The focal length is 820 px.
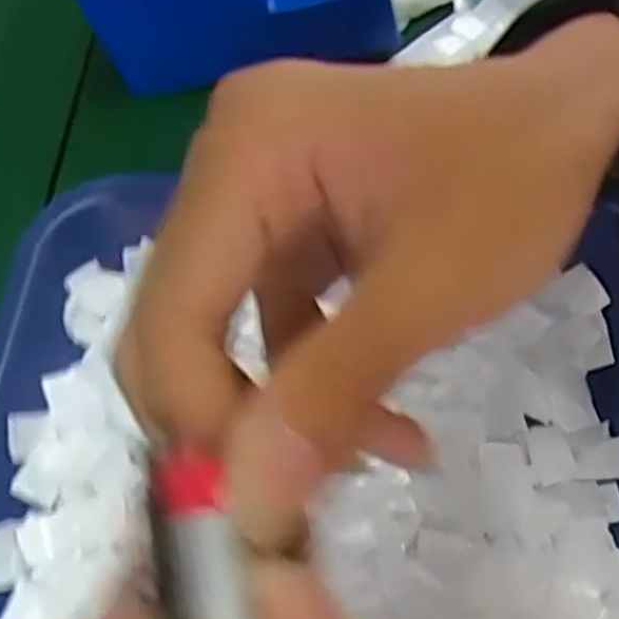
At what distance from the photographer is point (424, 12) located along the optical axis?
41.1 cm

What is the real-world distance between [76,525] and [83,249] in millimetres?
110

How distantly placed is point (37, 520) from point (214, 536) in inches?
7.11

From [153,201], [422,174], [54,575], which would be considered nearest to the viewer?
[422,174]

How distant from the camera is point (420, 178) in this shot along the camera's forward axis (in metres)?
0.155

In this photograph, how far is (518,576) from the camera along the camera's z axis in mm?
262

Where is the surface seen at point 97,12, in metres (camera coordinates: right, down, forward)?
(-0.088, -0.124, 0.357)

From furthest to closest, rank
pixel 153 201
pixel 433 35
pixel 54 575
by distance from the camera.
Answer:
pixel 433 35 → pixel 153 201 → pixel 54 575

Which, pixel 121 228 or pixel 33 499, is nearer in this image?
pixel 33 499

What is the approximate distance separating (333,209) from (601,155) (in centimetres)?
6.4

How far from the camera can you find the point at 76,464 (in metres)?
0.295

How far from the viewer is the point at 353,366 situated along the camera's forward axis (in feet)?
0.468

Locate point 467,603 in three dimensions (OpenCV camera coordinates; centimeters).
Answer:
(5.1, 9.4, 25.6)

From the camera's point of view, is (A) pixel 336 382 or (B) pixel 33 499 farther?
(B) pixel 33 499

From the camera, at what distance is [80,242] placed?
334mm

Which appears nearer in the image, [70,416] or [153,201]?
[70,416]

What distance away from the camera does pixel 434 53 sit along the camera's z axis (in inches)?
16.29

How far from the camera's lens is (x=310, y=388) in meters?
0.138

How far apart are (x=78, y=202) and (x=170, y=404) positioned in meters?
0.205

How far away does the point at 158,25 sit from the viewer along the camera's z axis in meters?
0.363

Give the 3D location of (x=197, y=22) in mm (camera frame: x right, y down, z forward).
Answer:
(-47, -124, 364)
